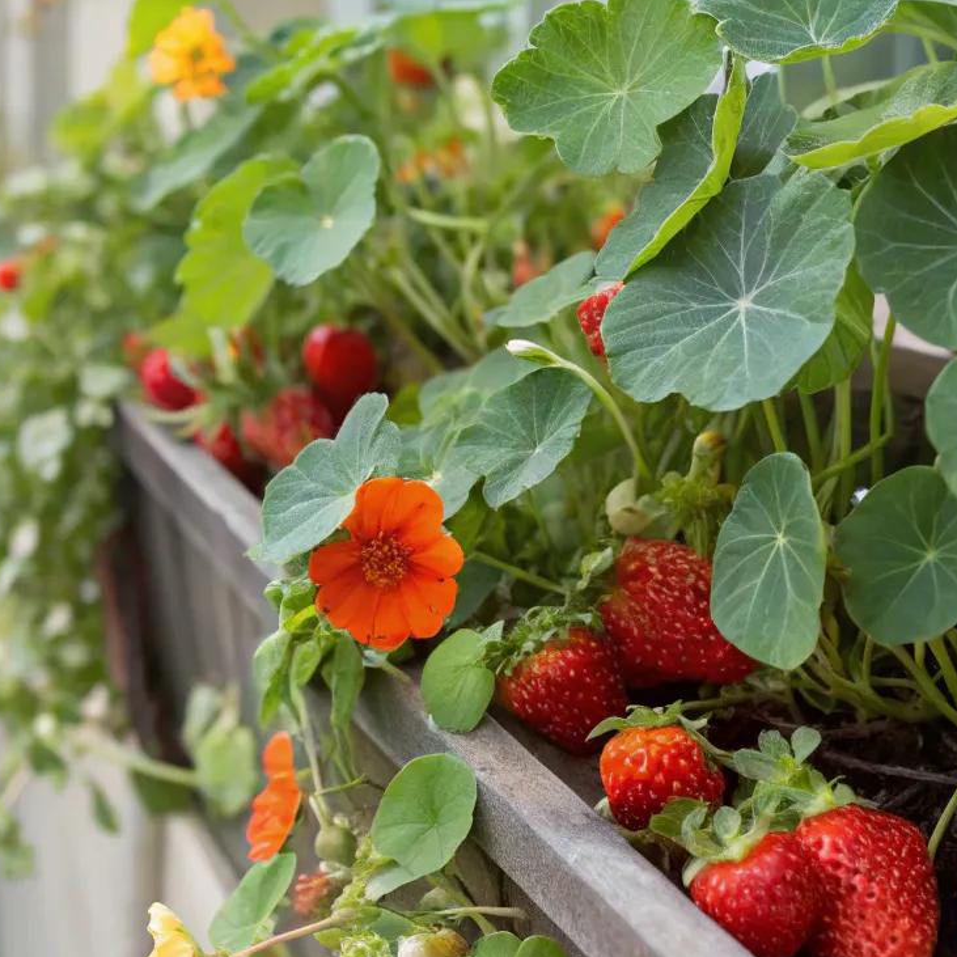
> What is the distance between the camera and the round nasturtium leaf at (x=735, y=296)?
approximately 22.4 inches
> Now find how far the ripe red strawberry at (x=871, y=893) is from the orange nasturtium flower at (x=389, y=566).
approximately 5.6 inches
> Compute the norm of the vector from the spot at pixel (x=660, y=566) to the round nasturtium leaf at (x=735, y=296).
approximately 3.6 inches
